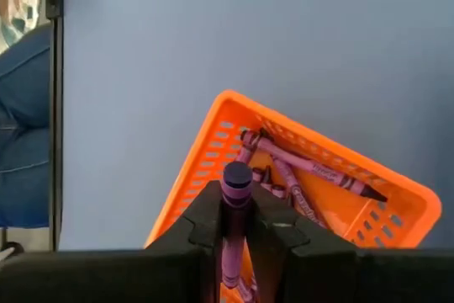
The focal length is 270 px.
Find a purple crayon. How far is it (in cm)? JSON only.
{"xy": [251, 138], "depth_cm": 18.1}
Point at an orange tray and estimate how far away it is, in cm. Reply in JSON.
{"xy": [392, 224], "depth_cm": 13.1}
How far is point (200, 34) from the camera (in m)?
0.217
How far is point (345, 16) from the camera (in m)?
0.171
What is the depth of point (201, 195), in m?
0.089
